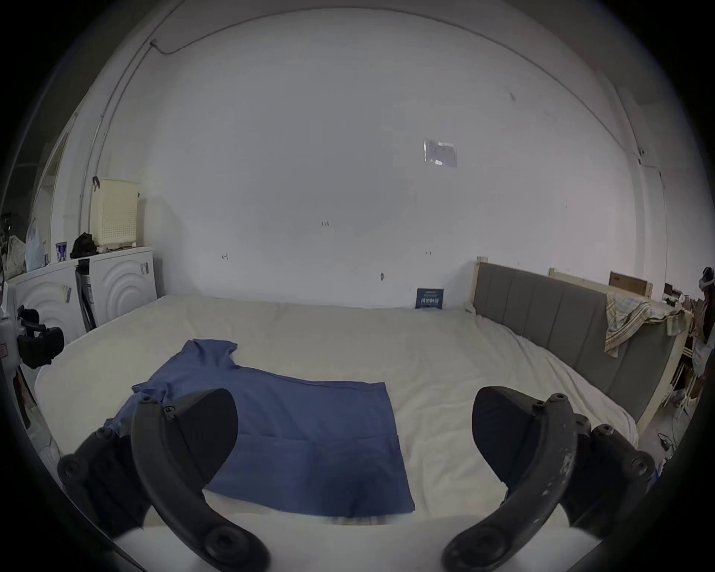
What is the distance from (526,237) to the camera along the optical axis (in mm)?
1202

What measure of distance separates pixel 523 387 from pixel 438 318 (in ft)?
2.03

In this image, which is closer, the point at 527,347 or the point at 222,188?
the point at 527,347

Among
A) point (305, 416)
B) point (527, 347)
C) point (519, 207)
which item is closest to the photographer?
point (305, 416)

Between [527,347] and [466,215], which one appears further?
[466,215]

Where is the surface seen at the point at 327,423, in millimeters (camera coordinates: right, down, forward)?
(-63, 279, 373)

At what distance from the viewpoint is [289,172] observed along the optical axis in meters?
1.08

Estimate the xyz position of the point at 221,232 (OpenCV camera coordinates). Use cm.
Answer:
(-86.3, -34.2, 112.7)

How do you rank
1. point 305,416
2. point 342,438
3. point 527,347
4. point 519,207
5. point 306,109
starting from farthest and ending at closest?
1. point 519,207
2. point 306,109
3. point 527,347
4. point 305,416
5. point 342,438

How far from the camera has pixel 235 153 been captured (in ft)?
3.35

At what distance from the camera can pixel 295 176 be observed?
108.4 centimetres

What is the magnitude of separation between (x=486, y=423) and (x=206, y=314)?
110.6 centimetres

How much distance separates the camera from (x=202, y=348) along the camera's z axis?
52.9 centimetres

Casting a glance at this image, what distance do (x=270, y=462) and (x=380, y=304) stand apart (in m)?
1.06

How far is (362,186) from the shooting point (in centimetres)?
111.5

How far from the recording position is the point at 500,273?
92.0 cm

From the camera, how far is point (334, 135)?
103.8cm

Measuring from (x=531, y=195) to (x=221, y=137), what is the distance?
2.25 metres

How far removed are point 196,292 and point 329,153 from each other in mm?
1260

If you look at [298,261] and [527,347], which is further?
[298,261]

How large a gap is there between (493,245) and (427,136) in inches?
32.32

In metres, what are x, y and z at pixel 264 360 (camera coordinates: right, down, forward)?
(-0.285, 0.223, 0.578)

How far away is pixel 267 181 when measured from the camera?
3.545ft
